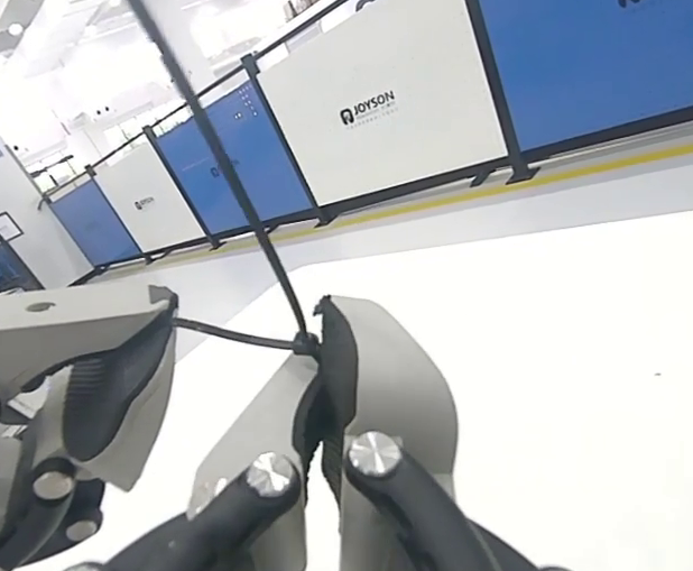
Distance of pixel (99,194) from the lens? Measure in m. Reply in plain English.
The range from the camera to pixel (99,194) is 4.25 m.

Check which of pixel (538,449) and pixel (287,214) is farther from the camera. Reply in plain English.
Of pixel (538,449) and pixel (287,214), the one sitting further away is pixel (287,214).

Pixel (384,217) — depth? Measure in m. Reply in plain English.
Pixel (384,217) lies at roughly 2.69 m from the camera.

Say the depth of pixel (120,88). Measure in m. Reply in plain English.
Along the camera's viewing axis, pixel (120,88) is 6.68 m out.

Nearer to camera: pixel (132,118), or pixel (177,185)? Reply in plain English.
Of the two, pixel (132,118) and pixel (177,185), the one nearest the camera is pixel (177,185).

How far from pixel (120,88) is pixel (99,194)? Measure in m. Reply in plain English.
The distance separating pixel (99,194) and pixel (120,88) is roughly 3.09 m.

